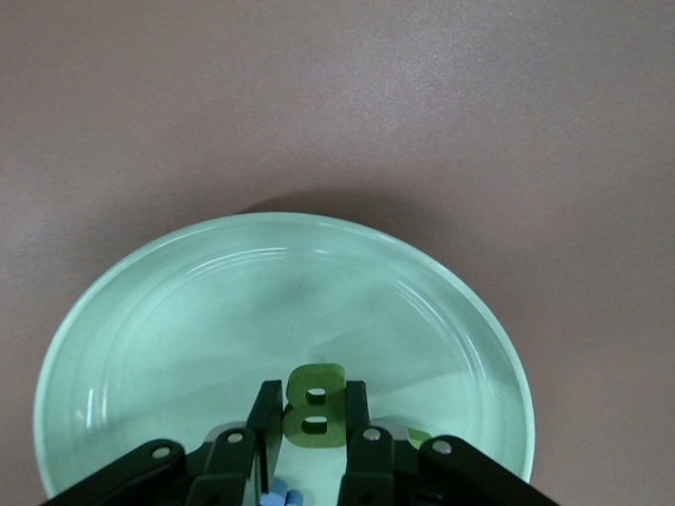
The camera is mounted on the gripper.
> Give the depth of pixel (611,192) relative to the camera. Give it in m. Digits only.
0.160
> Can you tell how far pixel (627,414) is from the camera (m)? Digits only.
0.184
> i need the depth for pixel (565,373)
Give it in m. Digits only.
0.180
> Between pixel (339,370) and pixel (49,311), how much farther out is the latter (m)? Digits only.
0.028
